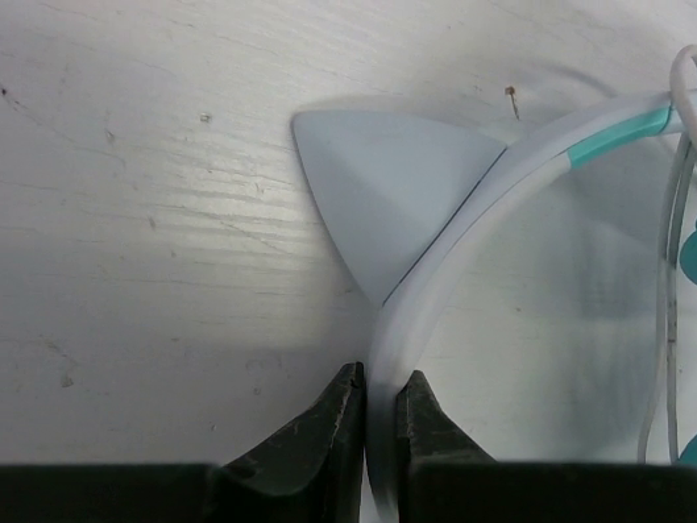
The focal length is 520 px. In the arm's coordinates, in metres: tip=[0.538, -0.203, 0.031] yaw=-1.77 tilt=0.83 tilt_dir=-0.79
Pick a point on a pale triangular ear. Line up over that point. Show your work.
Pale triangular ear: at (391, 177)
Going straight down, the gripper lands at: (374, 373)
Gap right in the picture ≈ -0.005 m, after correcting for the viewing angle (in raw pixels, the point is right of the landing spot)
Gap up in the picture ≈ 0.056 m
Picture right, in the arm's axes = (cos(yaw), sin(yaw)) = (cos(-1.77), sin(-1.77)) = (-0.198, -0.980)
Picture up, in the arm's axes = (-sin(yaw), cos(yaw)) = (0.980, -0.198)
Move = gap right · picture right + gap up · picture up = -0.005 · (-0.198, -0.980) + 0.056 · (0.980, -0.198) = (0.056, -0.006) m
Target = tip + move = (0.538, -0.203) + (0.056, -0.006) = (0.594, -0.209) m
Distance to move = √(0.056² + (-0.006)²) = 0.056 m
Lined up before moving (within 0.02 m)? 0.056 ≥ 0.02, so no
